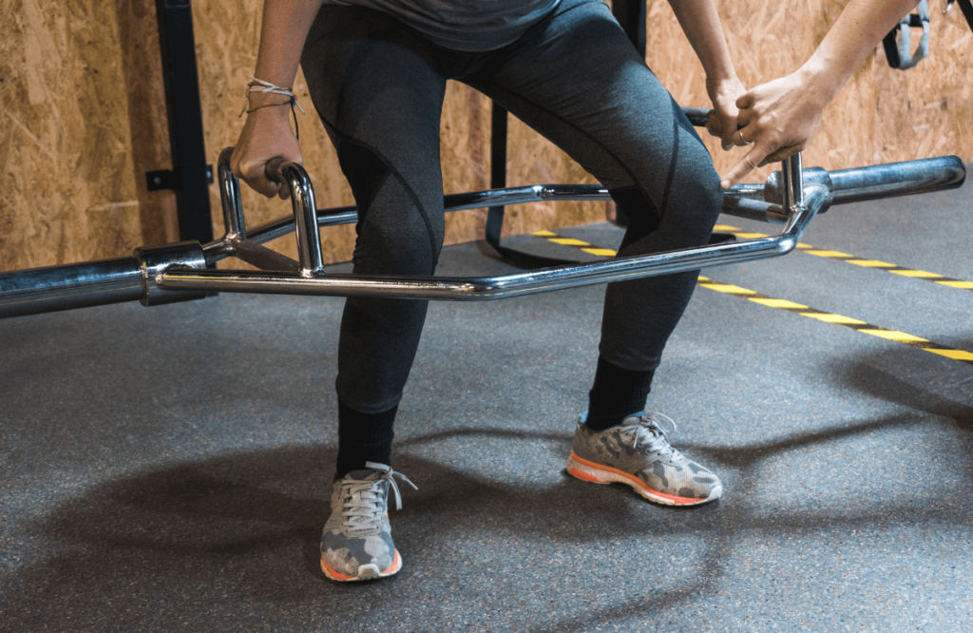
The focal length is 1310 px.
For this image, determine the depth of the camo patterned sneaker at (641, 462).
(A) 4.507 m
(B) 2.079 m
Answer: B
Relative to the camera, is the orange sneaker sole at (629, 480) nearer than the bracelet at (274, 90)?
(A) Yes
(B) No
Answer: B
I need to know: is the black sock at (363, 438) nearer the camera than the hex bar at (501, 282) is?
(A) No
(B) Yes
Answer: A
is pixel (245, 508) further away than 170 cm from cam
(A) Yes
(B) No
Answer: A
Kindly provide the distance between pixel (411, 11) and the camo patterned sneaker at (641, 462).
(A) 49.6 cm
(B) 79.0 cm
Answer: B
